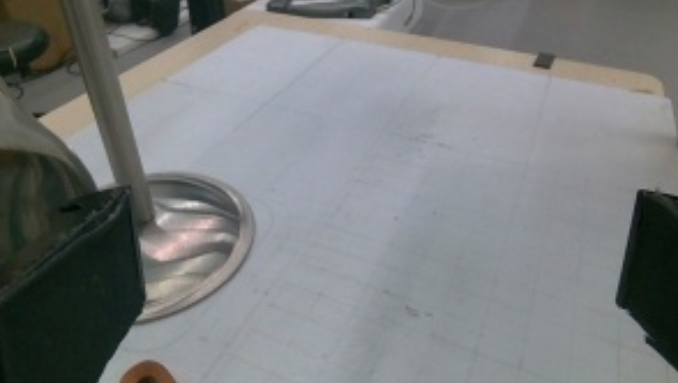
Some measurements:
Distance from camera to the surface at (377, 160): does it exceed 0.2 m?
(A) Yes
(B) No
(A)
